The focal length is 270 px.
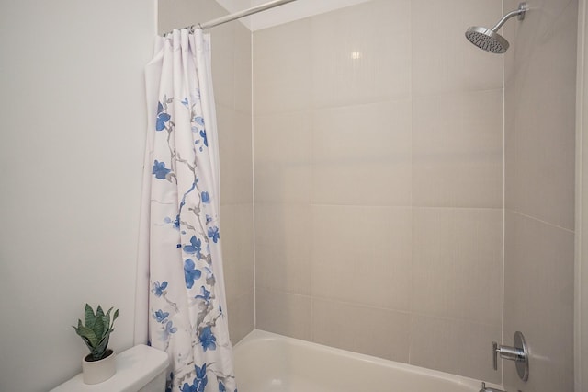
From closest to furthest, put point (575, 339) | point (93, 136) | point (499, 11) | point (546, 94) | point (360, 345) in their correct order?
point (575, 339)
point (546, 94)
point (93, 136)
point (499, 11)
point (360, 345)

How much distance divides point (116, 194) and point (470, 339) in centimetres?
153

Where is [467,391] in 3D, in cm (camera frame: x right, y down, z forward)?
(74, 83, 115)

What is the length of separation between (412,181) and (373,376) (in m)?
0.96

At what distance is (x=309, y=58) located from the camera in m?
1.43

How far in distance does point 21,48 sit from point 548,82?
1335 mm

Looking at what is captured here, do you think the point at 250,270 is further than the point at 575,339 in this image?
Yes

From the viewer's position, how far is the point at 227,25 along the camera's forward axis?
139 cm

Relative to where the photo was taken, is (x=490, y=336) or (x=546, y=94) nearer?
(x=546, y=94)

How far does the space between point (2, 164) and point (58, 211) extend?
17 centimetres

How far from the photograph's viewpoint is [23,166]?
70 centimetres

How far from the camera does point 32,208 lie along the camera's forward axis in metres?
0.72

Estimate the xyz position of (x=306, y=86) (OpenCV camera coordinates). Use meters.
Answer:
(0.07, -0.58, 1.44)

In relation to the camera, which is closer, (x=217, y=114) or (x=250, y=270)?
(x=217, y=114)

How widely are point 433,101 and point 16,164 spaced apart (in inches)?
57.4

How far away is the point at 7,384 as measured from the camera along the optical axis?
67cm

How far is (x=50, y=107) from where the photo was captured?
75cm

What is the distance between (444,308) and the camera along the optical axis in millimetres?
1210

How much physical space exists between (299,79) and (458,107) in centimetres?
78

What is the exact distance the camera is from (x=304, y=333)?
4.93 feet

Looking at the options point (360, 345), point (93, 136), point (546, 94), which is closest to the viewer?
point (546, 94)

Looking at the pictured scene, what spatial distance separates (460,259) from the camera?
3.86 feet

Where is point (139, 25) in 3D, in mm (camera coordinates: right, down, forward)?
(-563, -620, 983)
